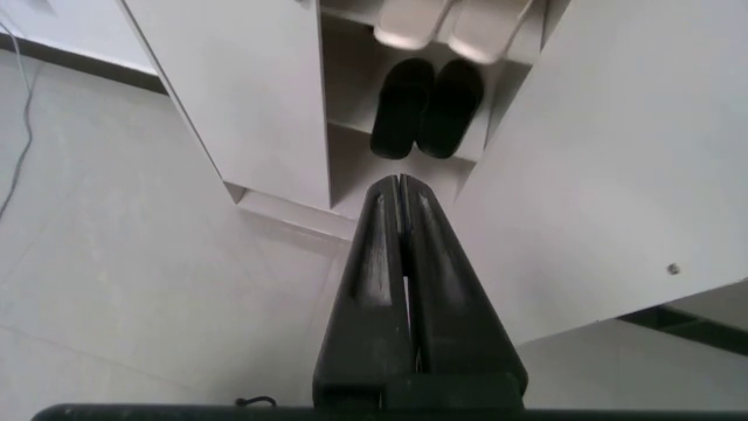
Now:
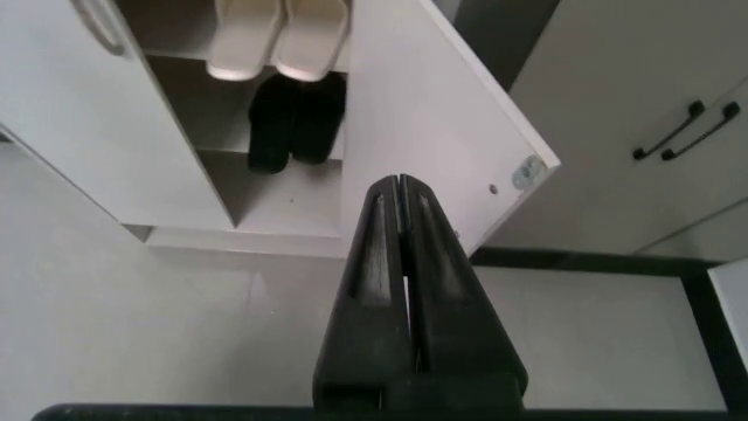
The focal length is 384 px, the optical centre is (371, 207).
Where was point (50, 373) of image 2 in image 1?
[133, 308]
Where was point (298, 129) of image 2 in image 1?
[428, 117]
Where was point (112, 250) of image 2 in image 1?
[208, 205]
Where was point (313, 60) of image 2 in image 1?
[488, 41]
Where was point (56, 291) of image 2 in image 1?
[152, 232]
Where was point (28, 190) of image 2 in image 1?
[146, 132]
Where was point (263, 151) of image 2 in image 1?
[387, 134]
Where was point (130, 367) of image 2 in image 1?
[202, 321]
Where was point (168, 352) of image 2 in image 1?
[240, 316]
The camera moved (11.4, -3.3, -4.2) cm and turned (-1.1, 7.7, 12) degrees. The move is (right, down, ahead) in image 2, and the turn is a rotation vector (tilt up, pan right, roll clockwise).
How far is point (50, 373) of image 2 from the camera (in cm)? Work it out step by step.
In image 1: (133, 308)
Lens distortion: small
With the camera's turn undone = (133, 308) rotated by (1.1, -7.7, -12) degrees = (86, 367)
Disparity in x = 86 − 50 = 36 px
Pixels from centre = 86 − 371 = -285 px
Depth = (focal length × move right − pixels from centre × move ahead) / disparity = (384 × 11.4 − (-285) × (-4.2)) / 36 = (4377.6 − 1197) / 36 = 3180.6 / 36 = 88.3 cm
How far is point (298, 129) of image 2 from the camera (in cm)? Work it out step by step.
In image 1: (428, 117)
Lens distortion: small
With the camera's turn undone = (428, 117) rotated by (1.1, -7.7, -12) degrees = (356, 105)
Disparity in x = 356 − 298 = 58 px
Pixels from centre = 356 − 371 = -15 px
Depth = (focal length × move right − pixels from centre × move ahead) / disparity = (384 × 11.4 − (-15) × (-4.2)) / 58 = (4377.6 − 63) / 58 = 4314.6 / 58 = 74.4 cm
